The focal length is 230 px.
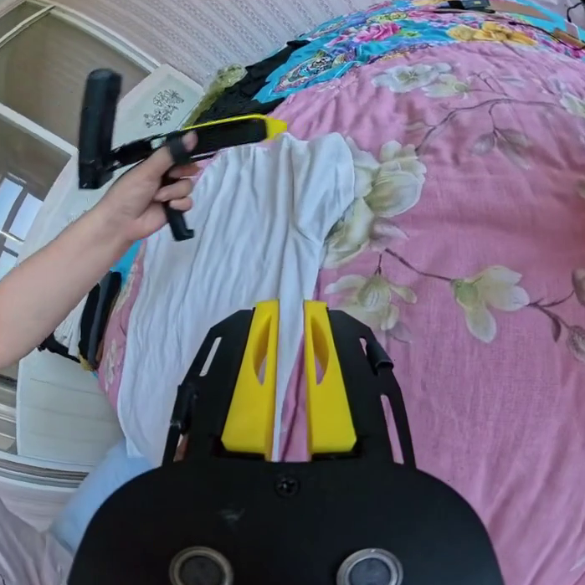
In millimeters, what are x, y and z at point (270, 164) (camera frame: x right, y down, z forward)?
(-42, -253, 426)

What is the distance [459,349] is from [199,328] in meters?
0.350

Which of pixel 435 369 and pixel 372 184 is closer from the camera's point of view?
pixel 435 369

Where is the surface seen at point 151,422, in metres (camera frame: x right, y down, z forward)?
(-0.264, 0.240, 0.351)

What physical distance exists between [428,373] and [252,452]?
159 mm

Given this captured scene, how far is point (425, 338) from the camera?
17.1 cm

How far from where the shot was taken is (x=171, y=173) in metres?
0.199

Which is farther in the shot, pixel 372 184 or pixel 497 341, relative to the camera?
pixel 372 184

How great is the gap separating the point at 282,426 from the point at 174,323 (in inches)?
11.55

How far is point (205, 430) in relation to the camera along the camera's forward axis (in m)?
0.058

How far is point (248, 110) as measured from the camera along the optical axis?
68.5 cm

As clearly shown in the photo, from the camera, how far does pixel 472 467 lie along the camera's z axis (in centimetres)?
11.3

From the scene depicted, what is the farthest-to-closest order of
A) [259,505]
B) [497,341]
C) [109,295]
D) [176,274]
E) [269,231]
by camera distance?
[109,295]
[176,274]
[269,231]
[497,341]
[259,505]

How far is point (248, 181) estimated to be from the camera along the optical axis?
0.453 meters

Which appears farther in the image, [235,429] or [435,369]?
[435,369]

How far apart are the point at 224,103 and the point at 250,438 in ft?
4.108

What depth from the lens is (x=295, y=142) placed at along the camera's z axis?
34.4 cm

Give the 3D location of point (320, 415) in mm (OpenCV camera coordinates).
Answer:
(8, 37, 64)

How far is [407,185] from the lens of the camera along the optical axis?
23.4 cm

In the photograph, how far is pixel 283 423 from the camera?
22.2 centimetres

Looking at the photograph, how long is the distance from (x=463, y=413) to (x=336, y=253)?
8.00 inches

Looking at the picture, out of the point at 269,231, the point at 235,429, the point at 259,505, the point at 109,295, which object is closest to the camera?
the point at 259,505

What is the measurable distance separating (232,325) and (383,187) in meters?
0.250
